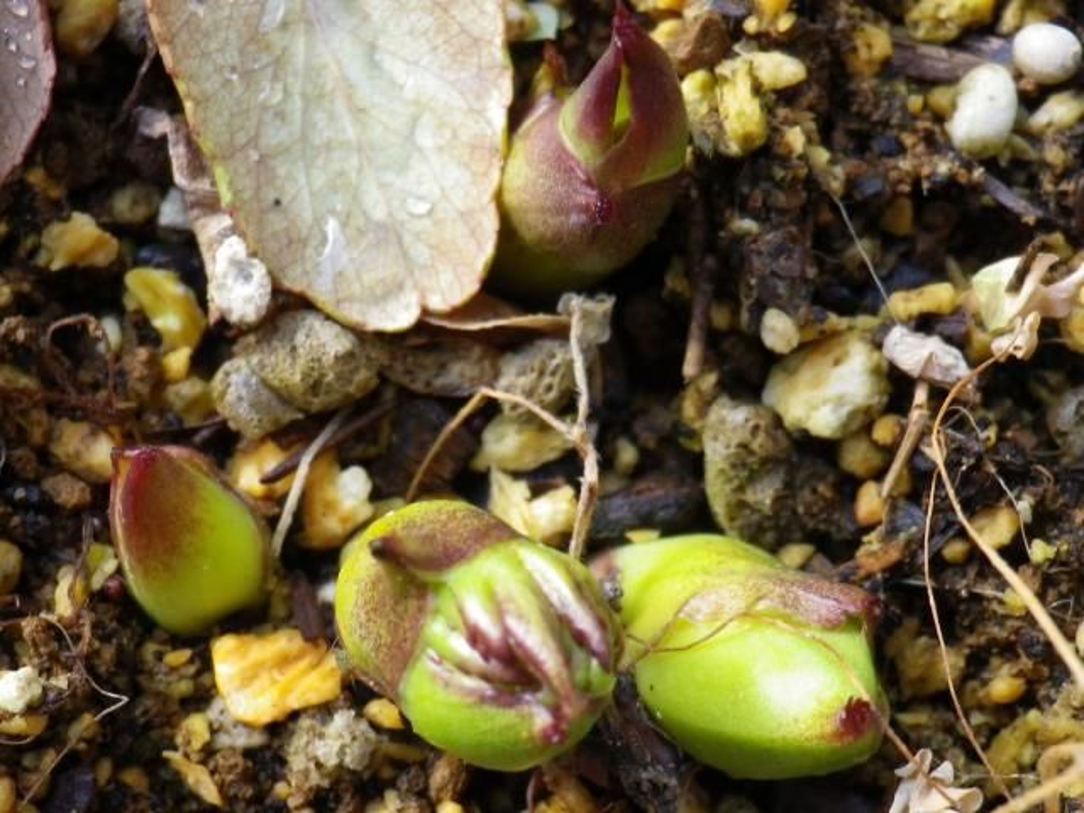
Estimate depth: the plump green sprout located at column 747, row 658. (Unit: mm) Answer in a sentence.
In camera coordinates, the plump green sprout located at column 747, row 658 has a depth of 120 mm.
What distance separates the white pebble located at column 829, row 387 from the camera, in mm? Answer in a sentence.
The estimated depth of the white pebble located at column 829, row 387 from the camera is 132 mm.
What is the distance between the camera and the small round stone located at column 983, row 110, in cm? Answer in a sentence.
From the viewpoint of this photo, the small round stone located at column 983, row 110 is 13.5 cm away.
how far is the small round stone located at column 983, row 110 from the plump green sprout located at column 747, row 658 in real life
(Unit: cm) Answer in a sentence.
The segment joining the plump green sprout located at column 747, row 658 and the small round stone located at column 983, row 110 has a length of 3.8 cm.
